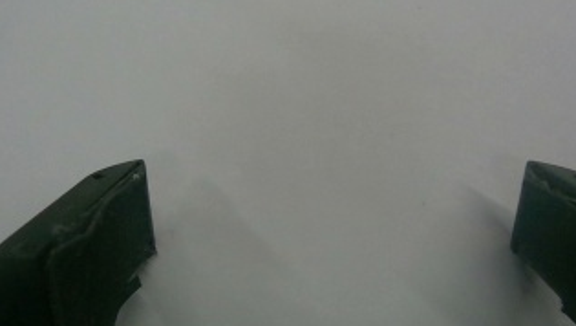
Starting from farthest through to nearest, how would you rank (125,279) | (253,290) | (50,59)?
1. (50,59)
2. (253,290)
3. (125,279)

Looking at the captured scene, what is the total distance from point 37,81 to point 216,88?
0.203 ft

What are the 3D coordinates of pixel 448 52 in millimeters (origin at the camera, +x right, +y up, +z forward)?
(58, 40, 140)

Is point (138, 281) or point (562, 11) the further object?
point (562, 11)

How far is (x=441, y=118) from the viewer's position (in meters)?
0.13

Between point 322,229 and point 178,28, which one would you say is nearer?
point 322,229

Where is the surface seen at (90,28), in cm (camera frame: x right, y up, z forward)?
(-7.3, 5.0, 14.6)

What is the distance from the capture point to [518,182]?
0.401 feet

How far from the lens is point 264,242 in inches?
4.53

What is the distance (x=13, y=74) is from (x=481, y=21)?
16.9cm

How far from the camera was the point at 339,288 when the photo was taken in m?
0.11

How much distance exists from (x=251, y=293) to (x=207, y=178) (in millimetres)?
37

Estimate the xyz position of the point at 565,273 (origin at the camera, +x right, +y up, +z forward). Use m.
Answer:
(0.052, -0.021, 0.073)

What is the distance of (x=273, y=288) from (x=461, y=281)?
5.3 cm

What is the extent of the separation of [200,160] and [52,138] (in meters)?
0.05

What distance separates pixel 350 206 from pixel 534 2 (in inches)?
4.31

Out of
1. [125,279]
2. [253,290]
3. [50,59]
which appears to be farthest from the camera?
[50,59]

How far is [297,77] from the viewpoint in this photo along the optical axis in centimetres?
13.7

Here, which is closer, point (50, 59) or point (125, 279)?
point (125, 279)

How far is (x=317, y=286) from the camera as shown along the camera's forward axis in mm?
111

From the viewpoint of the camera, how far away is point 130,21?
148 mm

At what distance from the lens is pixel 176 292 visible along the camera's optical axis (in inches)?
4.31

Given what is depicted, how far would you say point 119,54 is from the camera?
14.2cm
